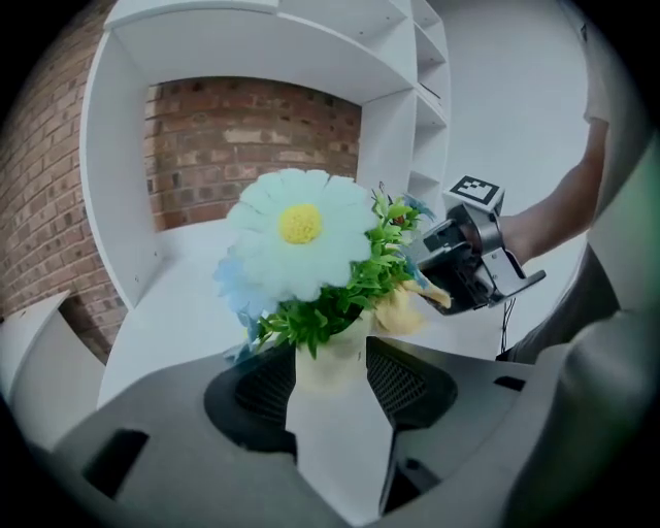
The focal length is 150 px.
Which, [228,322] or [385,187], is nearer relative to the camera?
[228,322]

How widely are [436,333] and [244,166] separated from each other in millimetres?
647

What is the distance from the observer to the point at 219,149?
0.353 meters

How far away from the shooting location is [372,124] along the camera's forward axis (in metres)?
0.438

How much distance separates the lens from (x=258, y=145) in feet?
1.354

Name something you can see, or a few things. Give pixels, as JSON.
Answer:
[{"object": "cloth", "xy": [407, 308]}, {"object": "cream pot", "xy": [328, 362]}]

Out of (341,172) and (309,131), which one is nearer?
(309,131)

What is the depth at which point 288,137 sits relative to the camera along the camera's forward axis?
44.8cm

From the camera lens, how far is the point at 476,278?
14.3cm

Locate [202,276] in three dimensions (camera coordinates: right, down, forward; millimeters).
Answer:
(-281, 31, 283)

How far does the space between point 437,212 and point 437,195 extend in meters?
0.077

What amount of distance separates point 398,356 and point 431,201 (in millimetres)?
745

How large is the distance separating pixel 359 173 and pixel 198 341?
0.678m

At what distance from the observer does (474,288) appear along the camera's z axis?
14.5cm

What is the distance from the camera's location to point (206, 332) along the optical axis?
17.3 cm

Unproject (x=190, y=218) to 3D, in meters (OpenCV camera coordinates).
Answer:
(-0.455, -0.145, 0.391)

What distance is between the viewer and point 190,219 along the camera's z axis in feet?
1.286

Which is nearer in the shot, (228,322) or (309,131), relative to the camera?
(228,322)
